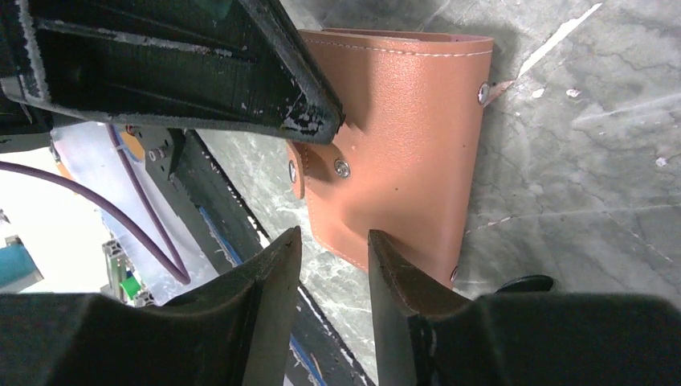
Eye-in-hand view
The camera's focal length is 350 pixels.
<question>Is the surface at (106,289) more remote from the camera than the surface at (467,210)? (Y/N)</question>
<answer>Y</answer>
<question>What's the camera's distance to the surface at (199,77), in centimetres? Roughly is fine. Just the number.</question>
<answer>10</answer>
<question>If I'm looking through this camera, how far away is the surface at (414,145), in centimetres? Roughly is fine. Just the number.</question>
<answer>12</answer>
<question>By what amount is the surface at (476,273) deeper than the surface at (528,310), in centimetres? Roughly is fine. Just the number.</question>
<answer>11</answer>
